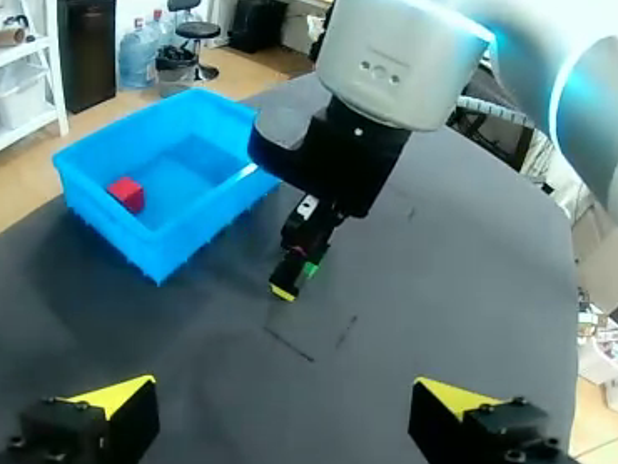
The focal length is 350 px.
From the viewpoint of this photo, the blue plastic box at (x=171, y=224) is 10.3in away.
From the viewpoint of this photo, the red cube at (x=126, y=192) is 12.6in away.
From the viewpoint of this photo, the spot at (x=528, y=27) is 5.5in away.
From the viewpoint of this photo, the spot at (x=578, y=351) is 15.4in away.
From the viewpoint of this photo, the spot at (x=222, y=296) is 12.2in away.
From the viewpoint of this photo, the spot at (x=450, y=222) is 19.4in away.
